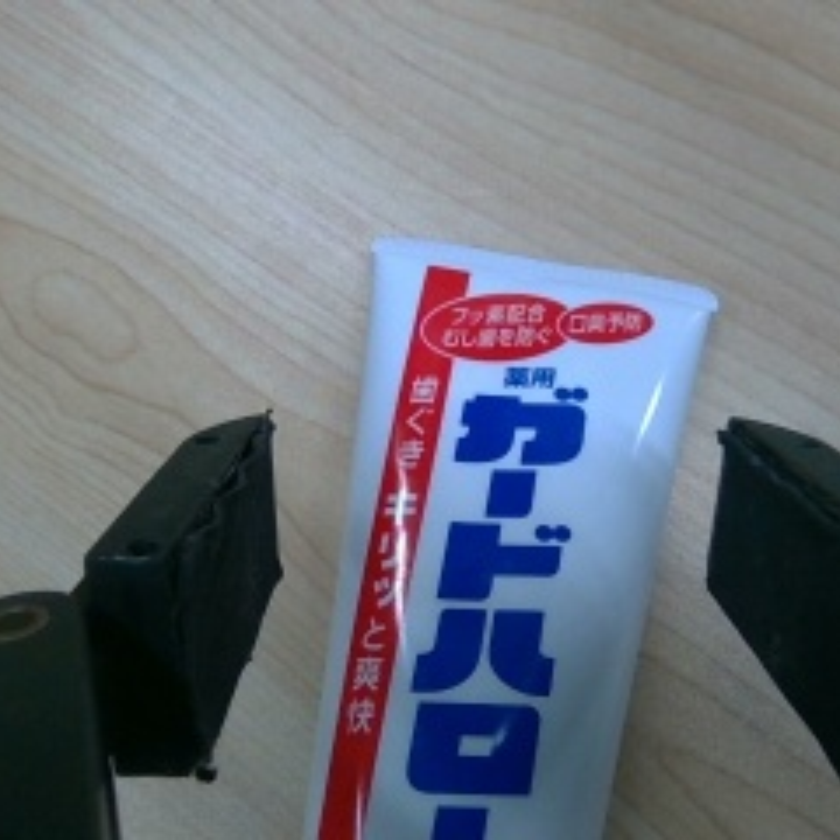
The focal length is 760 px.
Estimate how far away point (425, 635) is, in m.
0.111
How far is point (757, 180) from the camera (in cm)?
14.4
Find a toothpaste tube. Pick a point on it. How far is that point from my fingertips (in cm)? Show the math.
Where the fingertips would meet: at (489, 463), depth ≈ 11.2 cm
Toothpaste tube: at (530, 372), depth ≈ 12.6 cm
Forward = object depth − fingertip depth = 12.6 − 11.2 = 1.4 cm
Right of the fingertips ≈ 0.8 cm
Down from the fingertips ≈ -1.4 cm
Straight-line distance = √(forward² + right² + down²) = √(1.4² + 0.8² + (-1.4)²) = 2.1 cm
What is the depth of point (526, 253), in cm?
14.5
